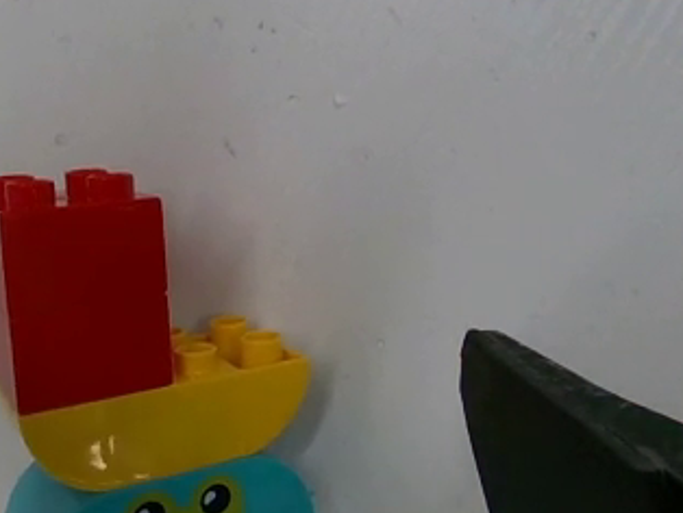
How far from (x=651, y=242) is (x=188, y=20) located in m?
0.113

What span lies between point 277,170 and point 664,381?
9.6 cm

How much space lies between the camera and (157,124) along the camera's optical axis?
203 mm

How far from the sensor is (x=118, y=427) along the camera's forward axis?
0.160 metres

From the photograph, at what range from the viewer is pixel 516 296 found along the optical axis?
0.194 metres

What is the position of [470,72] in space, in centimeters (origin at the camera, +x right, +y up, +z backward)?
(2.7, 3.9, -18.7)

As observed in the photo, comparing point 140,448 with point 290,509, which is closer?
point 140,448

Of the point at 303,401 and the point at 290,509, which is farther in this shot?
the point at 303,401

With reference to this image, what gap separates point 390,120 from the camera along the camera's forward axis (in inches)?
7.56

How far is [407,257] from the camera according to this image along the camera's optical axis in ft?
0.646

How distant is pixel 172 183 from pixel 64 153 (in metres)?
0.031

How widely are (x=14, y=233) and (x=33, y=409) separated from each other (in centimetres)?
3.3

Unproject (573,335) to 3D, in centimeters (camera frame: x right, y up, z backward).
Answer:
(5.0, -1.7, -19.3)

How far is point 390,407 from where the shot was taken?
0.205 meters

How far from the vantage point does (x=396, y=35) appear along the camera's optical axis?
188 mm

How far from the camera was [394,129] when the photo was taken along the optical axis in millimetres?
192

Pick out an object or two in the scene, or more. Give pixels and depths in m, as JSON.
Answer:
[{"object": "red brick", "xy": [72, 294], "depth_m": 0.150}]

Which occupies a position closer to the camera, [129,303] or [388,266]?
[129,303]
